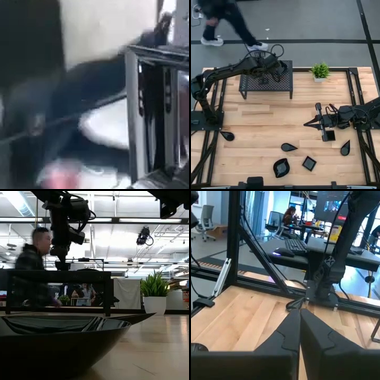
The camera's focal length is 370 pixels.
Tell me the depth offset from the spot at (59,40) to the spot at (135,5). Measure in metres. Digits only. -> -0.60
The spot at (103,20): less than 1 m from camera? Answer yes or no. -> No
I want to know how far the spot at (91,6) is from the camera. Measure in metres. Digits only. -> 1.98
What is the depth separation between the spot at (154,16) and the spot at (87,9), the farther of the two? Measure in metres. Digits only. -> 0.42
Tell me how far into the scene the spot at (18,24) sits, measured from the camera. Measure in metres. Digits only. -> 2.19
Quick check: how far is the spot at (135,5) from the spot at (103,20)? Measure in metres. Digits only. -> 0.27
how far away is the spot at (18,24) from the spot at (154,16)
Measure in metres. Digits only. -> 0.89
